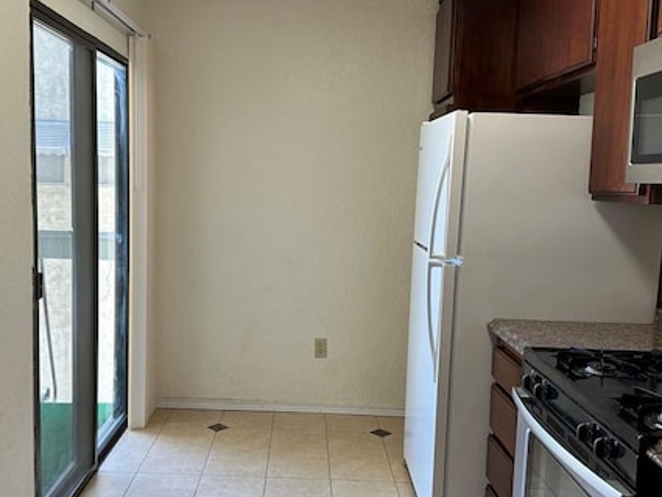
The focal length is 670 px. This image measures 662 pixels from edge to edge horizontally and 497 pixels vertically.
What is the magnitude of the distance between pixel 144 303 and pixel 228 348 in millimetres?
645

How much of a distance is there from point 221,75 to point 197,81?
15cm

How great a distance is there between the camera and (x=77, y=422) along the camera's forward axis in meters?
2.97

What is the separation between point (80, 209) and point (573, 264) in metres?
2.03

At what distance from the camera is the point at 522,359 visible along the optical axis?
220 cm

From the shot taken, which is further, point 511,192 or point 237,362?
point 237,362

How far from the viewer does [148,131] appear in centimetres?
362

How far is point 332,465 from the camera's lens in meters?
3.39

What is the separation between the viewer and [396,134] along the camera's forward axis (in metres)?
3.96

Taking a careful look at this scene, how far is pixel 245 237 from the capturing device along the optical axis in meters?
4.00

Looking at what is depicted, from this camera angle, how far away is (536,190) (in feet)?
8.38

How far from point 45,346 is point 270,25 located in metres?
2.23

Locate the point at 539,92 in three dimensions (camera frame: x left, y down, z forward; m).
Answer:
(-0.95, -0.71, 3.15)

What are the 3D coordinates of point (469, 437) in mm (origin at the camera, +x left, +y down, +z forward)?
(-541, 740, 2662)

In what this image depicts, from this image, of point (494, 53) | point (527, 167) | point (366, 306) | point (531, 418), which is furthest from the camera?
point (366, 306)

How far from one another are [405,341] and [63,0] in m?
2.63

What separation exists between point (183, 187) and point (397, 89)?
54.6 inches

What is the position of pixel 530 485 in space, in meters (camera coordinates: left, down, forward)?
(-0.61, 0.72, 2.09)

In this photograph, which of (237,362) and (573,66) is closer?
(573,66)

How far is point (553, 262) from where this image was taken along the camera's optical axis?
2584 mm

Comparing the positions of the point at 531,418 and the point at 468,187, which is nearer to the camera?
the point at 531,418

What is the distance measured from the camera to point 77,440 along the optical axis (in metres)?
2.98

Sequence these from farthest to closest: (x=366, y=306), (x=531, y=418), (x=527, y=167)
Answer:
1. (x=366, y=306)
2. (x=527, y=167)
3. (x=531, y=418)
